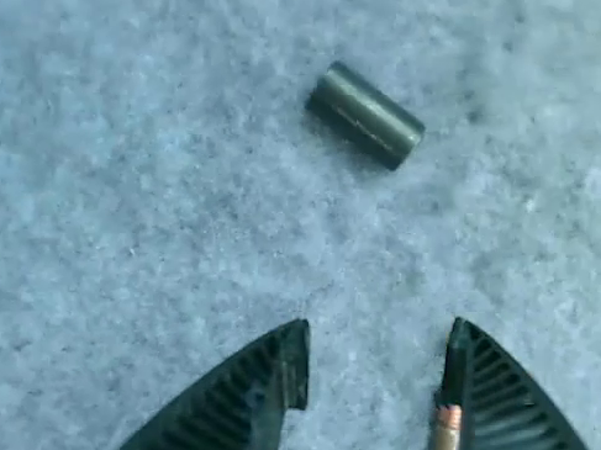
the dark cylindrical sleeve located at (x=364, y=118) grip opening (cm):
1.7
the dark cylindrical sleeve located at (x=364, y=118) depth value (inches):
6.6
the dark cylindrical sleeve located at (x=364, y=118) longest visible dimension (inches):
1.4
